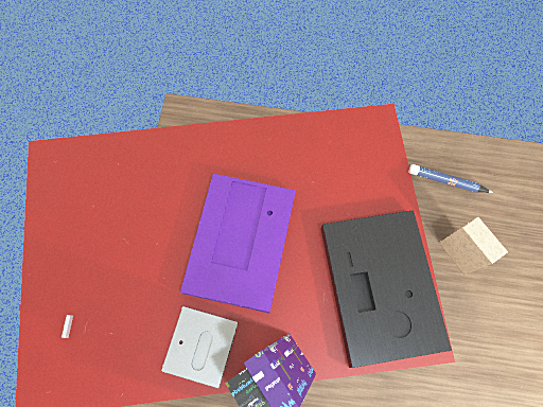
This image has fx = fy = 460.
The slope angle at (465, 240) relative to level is 89 degrees.
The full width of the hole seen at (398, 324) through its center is 0.04 m.
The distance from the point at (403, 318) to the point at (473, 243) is 0.14 m.
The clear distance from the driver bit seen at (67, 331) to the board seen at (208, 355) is 0.14 m.
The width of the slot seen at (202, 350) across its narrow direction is 0.02 m.
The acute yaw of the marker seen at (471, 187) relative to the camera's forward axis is 74 degrees.
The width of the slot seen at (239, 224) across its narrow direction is 0.05 m.
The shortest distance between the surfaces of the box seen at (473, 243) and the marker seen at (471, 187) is 0.07 m.
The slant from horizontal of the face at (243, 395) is 0 degrees.
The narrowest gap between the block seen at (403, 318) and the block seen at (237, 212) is 0.05 m.
